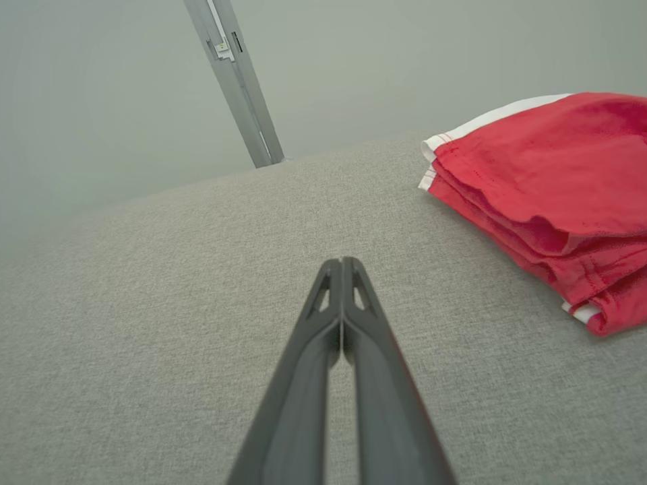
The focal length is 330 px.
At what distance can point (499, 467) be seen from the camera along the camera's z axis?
0.137 m

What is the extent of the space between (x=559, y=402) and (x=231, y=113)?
0.671 metres

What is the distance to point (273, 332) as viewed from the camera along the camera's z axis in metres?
0.214

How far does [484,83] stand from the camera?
0.622m

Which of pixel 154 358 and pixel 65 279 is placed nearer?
pixel 154 358

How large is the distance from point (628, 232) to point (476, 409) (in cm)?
10.8

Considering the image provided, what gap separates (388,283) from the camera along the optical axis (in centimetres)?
21.9

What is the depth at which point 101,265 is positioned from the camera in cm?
32.9

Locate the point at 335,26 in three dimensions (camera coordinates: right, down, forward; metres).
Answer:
(0.020, -0.375, 0.565)

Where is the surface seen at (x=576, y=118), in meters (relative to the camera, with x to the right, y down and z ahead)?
(0.161, -0.080, 0.204)

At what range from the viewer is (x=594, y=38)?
0.570 metres

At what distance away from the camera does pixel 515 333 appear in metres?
0.175

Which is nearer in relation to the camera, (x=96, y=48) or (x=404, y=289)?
(x=404, y=289)

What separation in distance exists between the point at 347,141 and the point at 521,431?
2.080 ft

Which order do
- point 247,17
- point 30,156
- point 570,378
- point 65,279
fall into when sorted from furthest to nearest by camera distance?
point 30,156
point 247,17
point 65,279
point 570,378

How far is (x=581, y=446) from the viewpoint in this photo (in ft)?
0.442

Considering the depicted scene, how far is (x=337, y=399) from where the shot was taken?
0.569ft

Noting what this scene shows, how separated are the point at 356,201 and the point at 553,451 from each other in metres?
0.215

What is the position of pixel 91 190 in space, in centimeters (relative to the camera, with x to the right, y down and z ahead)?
(-53.2, -11.8, 75.1)

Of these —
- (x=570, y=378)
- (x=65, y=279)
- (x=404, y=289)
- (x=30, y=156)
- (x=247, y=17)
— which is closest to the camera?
(x=570, y=378)

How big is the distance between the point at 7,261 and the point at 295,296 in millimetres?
397

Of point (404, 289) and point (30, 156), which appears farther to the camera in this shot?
point (30, 156)

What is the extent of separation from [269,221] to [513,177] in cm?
19.8
